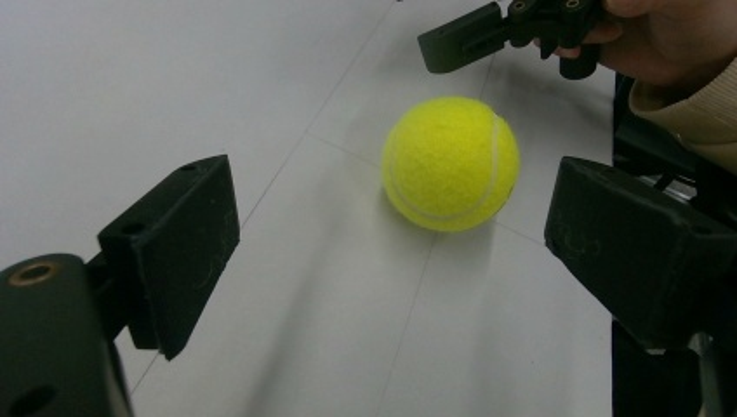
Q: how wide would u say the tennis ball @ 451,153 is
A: 62 millimetres
